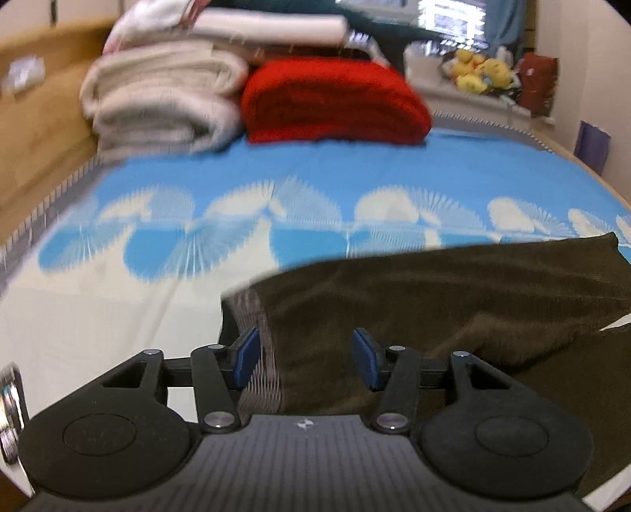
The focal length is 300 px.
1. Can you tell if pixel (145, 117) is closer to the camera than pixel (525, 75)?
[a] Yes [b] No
[a]
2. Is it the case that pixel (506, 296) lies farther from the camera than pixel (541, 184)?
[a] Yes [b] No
[b]
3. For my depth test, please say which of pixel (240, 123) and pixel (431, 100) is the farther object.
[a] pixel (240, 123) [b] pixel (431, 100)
[b]
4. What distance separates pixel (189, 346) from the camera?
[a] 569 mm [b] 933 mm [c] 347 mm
[c]
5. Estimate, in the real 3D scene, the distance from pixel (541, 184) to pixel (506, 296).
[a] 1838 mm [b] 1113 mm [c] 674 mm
[c]
